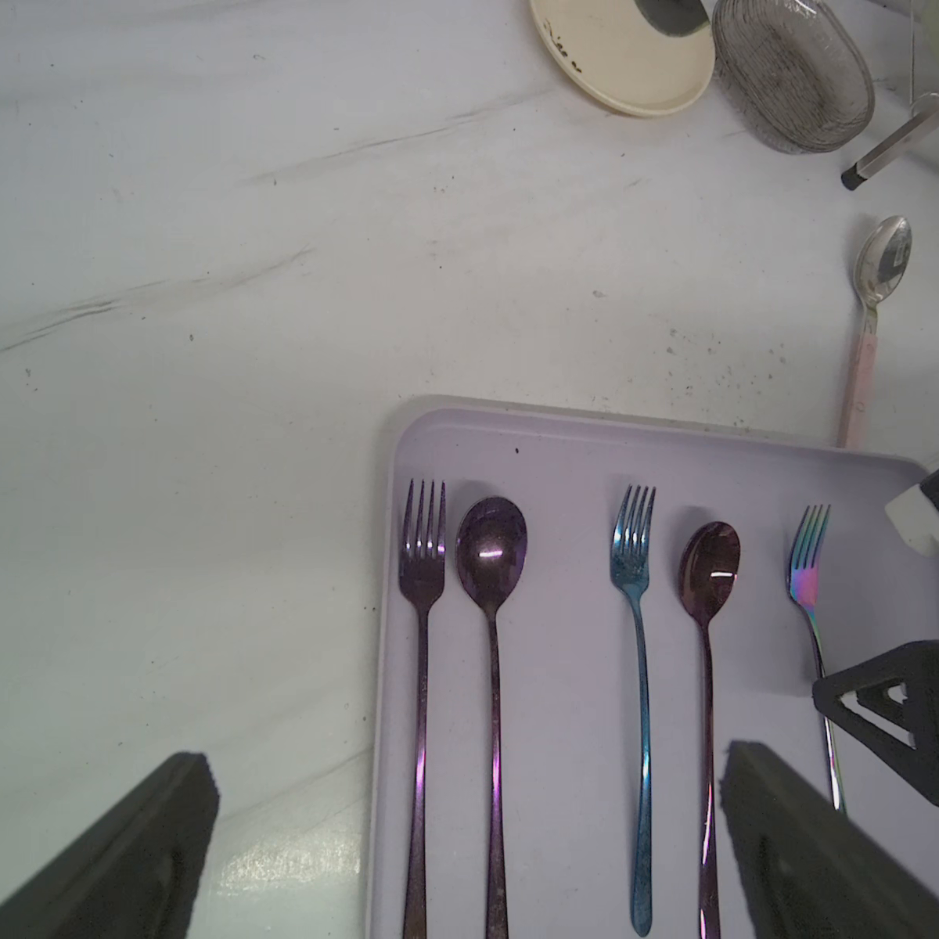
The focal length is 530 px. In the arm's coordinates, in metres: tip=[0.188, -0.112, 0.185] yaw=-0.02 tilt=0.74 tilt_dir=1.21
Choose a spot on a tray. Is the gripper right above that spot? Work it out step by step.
Tray: pixel (564, 451)
Spot straight below the gripper: (329, 657)
Offset right in the picture ≈ 0.132 m
Offset up in the picture ≈ 0.104 m
Picture right, in the arm's axes = (cos(yaw), sin(yaw)) = (cos(-0.02), sin(-0.02)) = (1.000, -0.020)
Picture up, in the arm's axes = (-sin(yaw), cos(yaw)) = (0.020, 1.000)
Move = offset right × picture right + offset up × picture up = 0.132 × (1.000, -0.020) + 0.104 × (0.020, 1.000) = (0.134, 0.101) m
Target = tip + move = (0.188, -0.112) + (0.134, 0.101) = (0.322, -0.011) m
Distance to move = √(0.134² + 0.101²) = 0.168 m
Lined up (within 0.02 m)? 0.168 ≥ 0.02, so no
